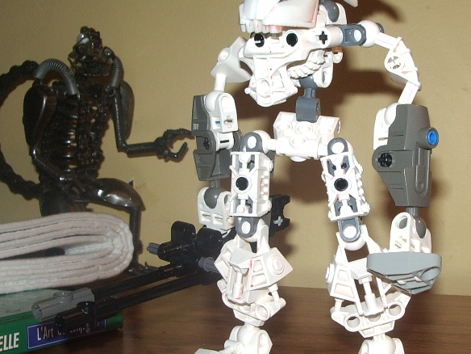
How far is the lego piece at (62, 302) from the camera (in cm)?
31.9
